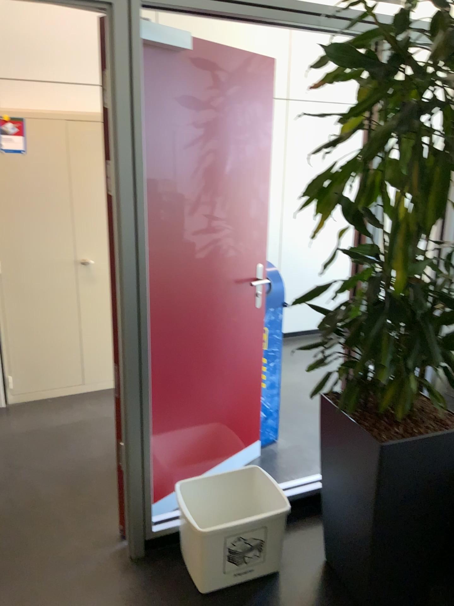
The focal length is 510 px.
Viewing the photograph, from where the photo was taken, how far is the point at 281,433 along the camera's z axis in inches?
125

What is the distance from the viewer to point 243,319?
101 inches

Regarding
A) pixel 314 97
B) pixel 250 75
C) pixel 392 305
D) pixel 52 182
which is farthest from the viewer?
pixel 314 97

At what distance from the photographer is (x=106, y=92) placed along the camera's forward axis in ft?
5.80

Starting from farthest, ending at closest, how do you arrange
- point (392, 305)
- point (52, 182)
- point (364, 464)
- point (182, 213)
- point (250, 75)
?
point (52, 182) > point (250, 75) > point (182, 213) > point (364, 464) > point (392, 305)

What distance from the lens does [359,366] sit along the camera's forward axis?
1.67 meters

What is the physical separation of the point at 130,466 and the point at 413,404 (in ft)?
3.77

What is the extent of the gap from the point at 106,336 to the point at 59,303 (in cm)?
42

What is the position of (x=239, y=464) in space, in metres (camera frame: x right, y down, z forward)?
(0.07, 0.89, 2.69)

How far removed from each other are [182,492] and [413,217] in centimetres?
144

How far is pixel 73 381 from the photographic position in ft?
11.9

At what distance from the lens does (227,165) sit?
2275mm

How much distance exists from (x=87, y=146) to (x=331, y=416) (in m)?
2.35

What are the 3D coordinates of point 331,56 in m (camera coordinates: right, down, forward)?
(0.30, -0.69, 1.46)

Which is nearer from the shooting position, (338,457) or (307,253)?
(338,457)

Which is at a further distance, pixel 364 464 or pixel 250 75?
pixel 250 75

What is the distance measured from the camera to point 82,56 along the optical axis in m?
3.57

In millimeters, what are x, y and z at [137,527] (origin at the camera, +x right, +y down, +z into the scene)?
(-373, 969, 2117)

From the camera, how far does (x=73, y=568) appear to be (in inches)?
81.4

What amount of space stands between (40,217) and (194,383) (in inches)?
64.5

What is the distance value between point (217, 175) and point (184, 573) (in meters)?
1.68

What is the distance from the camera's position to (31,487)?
2.56 m
